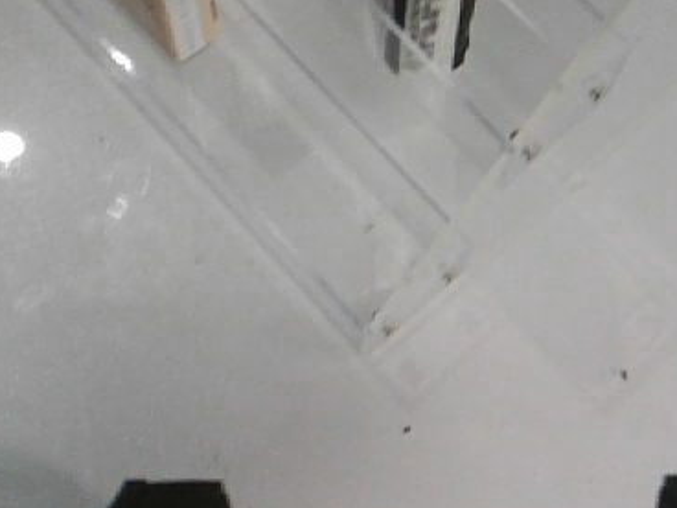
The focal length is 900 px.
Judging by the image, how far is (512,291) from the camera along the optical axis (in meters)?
0.355

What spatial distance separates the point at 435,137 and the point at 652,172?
0.305 ft

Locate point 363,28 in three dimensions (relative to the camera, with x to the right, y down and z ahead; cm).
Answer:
(1.1, -9.7, 39.7)

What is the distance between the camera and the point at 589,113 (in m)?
0.385

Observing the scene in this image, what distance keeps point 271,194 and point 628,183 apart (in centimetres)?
14.8

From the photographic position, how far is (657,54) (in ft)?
1.299

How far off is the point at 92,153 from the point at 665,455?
0.253 metres

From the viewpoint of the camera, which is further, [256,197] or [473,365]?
[256,197]

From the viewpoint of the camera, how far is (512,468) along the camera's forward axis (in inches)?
13.01

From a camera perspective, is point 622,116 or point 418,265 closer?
point 418,265

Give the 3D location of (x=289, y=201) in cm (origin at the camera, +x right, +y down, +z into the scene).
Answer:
(-1.9, -2.1, 36.8)

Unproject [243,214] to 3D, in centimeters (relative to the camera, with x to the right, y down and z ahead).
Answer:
(-3.7, -1.6, 36.6)

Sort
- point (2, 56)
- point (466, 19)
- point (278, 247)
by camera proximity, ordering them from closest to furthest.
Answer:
point (466, 19)
point (278, 247)
point (2, 56)

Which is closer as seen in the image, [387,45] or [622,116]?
[387,45]

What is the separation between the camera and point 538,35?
39.8cm

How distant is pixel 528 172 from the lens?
374mm

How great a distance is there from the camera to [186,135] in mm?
378

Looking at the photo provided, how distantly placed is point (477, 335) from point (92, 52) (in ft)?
0.644

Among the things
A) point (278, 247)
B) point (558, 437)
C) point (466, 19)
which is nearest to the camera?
point (466, 19)

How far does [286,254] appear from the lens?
360mm

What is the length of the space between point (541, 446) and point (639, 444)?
0.038m

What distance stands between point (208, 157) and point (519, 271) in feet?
0.438

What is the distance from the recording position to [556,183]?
0.373 metres
